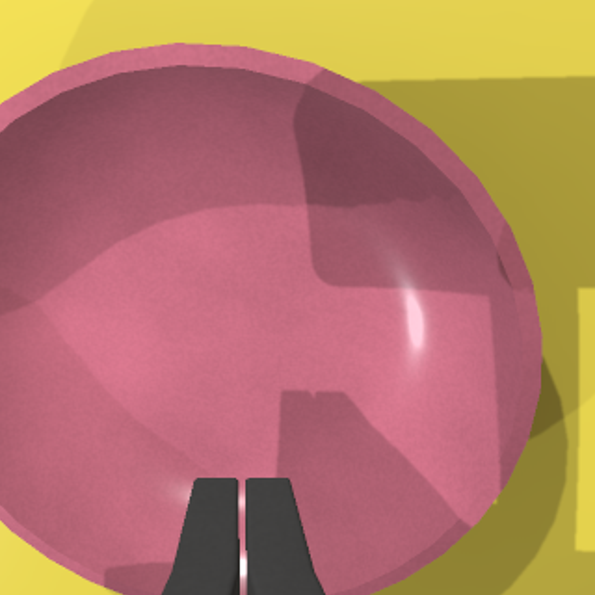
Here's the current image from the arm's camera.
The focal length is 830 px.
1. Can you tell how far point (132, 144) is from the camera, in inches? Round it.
Its depth is about 6 inches.
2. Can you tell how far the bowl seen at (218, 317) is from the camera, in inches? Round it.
Its depth is about 6 inches.
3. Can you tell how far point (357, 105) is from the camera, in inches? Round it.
Its depth is about 5 inches.
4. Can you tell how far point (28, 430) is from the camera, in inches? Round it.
Its depth is about 6 inches.
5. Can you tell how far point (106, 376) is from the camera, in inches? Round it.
Its depth is about 6 inches.
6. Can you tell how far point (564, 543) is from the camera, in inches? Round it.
Its depth is about 7 inches.
